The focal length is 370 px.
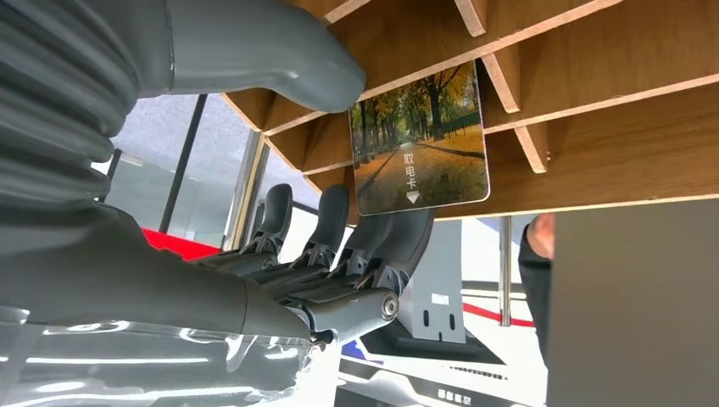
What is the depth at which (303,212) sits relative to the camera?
3.755m

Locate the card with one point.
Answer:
[420,140]
